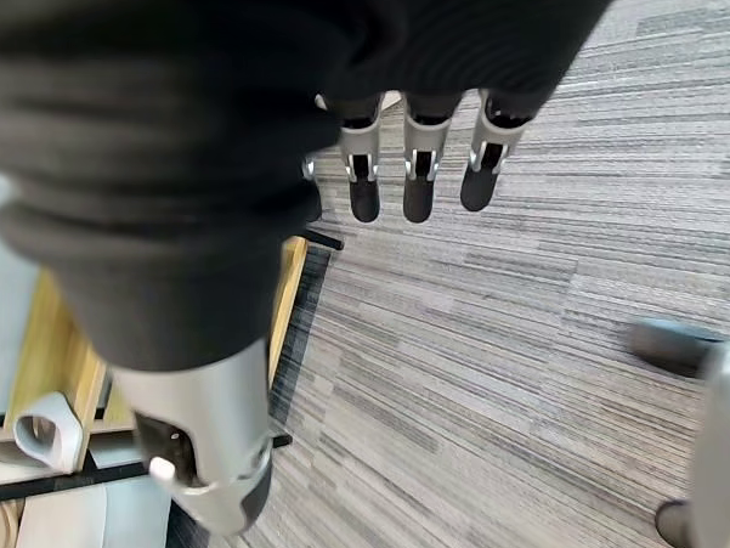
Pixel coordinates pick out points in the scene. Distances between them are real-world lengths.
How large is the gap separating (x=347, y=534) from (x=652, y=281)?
2.359 ft

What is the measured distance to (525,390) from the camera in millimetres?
606

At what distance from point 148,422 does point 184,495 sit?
0.071ft

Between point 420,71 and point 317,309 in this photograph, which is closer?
point 420,71

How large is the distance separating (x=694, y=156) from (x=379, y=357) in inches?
23.05

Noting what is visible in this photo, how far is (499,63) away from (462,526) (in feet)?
2.422

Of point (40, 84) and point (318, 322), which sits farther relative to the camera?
point (318, 322)

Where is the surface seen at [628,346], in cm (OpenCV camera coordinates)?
(36.3, 10.1, 53.7)

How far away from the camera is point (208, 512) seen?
78mm

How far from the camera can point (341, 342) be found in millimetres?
862

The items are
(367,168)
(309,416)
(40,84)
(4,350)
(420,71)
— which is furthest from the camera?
(309,416)

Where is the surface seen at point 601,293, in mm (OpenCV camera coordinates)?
(344, 29, 569)

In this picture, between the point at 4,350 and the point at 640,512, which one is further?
the point at 4,350

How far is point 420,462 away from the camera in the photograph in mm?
693

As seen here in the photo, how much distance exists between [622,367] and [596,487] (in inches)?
6.72

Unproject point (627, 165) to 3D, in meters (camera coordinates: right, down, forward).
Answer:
(0.379, -0.155, 0.577)

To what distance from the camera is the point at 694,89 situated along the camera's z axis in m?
0.540

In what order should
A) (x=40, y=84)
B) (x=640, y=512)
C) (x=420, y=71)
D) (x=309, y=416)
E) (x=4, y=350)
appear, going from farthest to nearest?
(x=309, y=416) → (x=4, y=350) → (x=640, y=512) → (x=420, y=71) → (x=40, y=84)

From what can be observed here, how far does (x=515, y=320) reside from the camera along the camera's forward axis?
635mm

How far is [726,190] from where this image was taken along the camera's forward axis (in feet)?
1.654

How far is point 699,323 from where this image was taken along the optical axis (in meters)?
0.498

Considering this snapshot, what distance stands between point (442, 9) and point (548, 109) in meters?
0.708

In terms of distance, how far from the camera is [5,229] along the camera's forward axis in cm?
5.2
